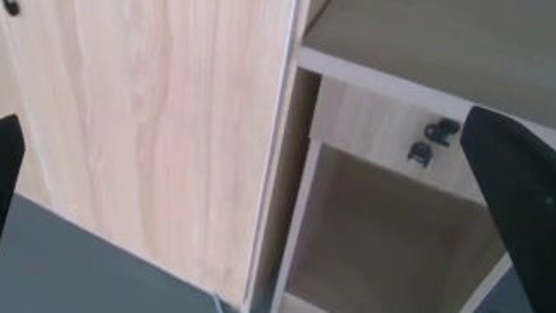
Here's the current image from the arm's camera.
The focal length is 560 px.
**Which is the far one, the surface at column 372, row 312 or the surface at column 308, row 208?**
the surface at column 372, row 312

**How far is the surface at column 81, row 207 from the surface at column 308, row 208 (inches)?**
approx. 19.1 in

**How far is the surface at column 257, row 310 to the surface at column 252, row 21 (inches)?**
approx. 26.9 in

